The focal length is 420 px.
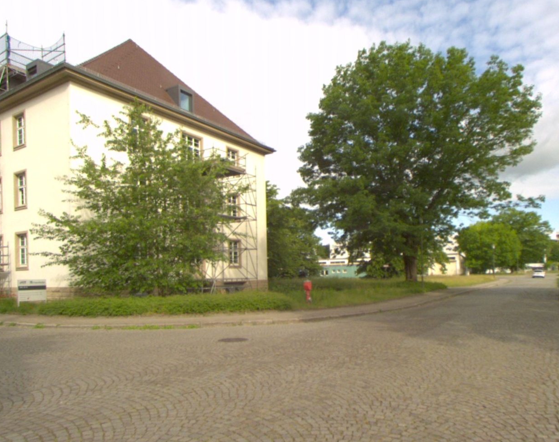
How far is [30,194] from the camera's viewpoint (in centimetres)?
2432

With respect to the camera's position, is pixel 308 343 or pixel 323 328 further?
pixel 323 328

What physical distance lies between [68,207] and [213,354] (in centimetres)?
1676

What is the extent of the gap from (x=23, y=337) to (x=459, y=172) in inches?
1119

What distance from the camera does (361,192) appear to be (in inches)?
1128

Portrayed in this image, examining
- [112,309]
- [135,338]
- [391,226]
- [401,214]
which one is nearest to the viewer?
[135,338]

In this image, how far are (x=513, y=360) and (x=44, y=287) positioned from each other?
797 inches

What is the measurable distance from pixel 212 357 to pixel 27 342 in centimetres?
632

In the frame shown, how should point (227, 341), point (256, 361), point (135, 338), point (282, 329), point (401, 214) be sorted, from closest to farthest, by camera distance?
point (256, 361), point (227, 341), point (135, 338), point (282, 329), point (401, 214)

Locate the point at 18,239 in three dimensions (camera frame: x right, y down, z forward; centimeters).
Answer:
(-1518, 119, 2506)

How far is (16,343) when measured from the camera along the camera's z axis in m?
11.1

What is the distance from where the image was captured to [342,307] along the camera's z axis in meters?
18.1

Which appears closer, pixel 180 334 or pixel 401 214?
pixel 180 334

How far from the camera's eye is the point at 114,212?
19.4 meters

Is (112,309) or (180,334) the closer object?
(180,334)

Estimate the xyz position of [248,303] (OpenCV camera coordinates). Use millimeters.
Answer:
(-1177, 3282, 16093)

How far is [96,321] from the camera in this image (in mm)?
15488

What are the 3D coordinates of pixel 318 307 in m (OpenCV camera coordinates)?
(1.79, 3.86, 18.09)

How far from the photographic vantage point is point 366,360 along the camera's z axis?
7.63 meters

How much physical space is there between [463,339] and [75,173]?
20.1 meters

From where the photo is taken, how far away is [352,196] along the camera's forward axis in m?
28.2

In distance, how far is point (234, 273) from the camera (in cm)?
3135

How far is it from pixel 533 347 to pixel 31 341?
12724 mm
